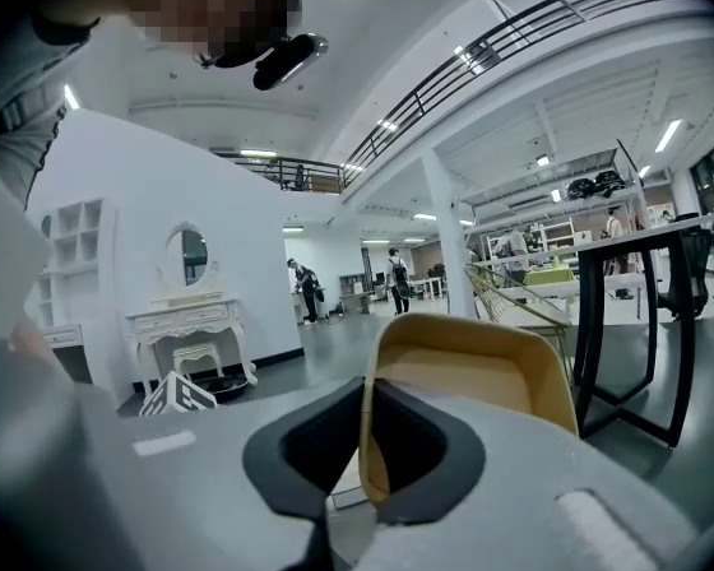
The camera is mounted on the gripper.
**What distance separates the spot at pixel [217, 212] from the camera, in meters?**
1.73 meters.

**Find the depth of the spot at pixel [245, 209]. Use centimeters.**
191 centimeters.

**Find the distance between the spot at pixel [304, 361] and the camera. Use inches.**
76 inches.

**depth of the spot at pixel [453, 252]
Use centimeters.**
213 centimeters.

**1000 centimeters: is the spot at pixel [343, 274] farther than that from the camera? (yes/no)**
No.

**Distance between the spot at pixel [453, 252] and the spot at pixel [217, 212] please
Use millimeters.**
2667 millimeters.

